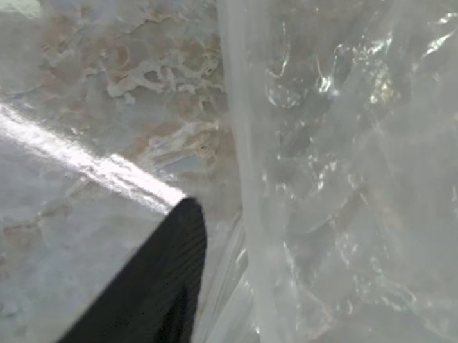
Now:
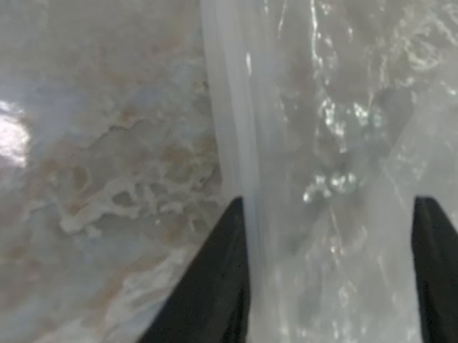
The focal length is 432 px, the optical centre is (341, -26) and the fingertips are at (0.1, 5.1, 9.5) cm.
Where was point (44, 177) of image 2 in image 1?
[97, 51]
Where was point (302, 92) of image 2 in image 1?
[286, 11]
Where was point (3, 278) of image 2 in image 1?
[65, 123]
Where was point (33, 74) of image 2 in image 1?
out of view
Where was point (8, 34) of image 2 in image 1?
out of view
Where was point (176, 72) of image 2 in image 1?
out of view
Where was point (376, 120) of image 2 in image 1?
[343, 37]
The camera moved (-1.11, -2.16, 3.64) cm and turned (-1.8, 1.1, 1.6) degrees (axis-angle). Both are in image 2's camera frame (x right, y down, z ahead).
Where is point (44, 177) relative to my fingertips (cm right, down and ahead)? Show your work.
In image 1: (97, 51)
Lens distortion: small
Corrected for the turn = (97, 51) rotated by (1.8, -1.1, -1.6) degrees = (89, 45)
Disparity in y = 45 - 177 = -132 px
Pixels from centre = 45 - (-26) = 71 px
Depth = (focal length × move down - pixels from centre × move ahead) / disparity = (432 × (-2.16) - 71 × 3.64) / (-132) = (-933.12 - 258.44) / (-132) = -1191.56 / (-132) = 9.0 cm
Right of the camera ≈ -6.2 cm
Down from the camera ≈ 4.0 cm
From the fingertips = (right, down, depth) - fingertips = (-6.2, 4.0, 9.0) - (0.1, 5.1, 9.5) = (-6.3, -1.1, -0.5) cm
Would the fingertips close on that exact spot? no
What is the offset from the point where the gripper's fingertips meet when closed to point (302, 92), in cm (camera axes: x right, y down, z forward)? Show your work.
In image 1: (286, 11)
Lens distortion: small
Corrected for the turn = (286, 11) rotated by (1.8, -1.1, -1.6) degrees = (279, -1)
Disparity in y = -1 - 92 = -93 px
Pixels from centre = -1 - (-26) = 25 px
Depth = (focal length × move down - pixels from centre × move ahead) / disparity = (432 × (-2.16) - 25 × 3.64) / (-93) = (-933.12 - 91) / (-93) = -1024.12 / (-93) = 11.0 cm
Right of the camera ≈ -1.0 cm
Down from the camera ≈ 2.8 cm
From the fingertips = (right, down, depth) - fingertips = (-1.0, 2.8, 11.0) - (0.1, 5.1, 9.5) = (-1.1, -2.3, 1.5) cm
Would the fingertips close on that exact spot? no
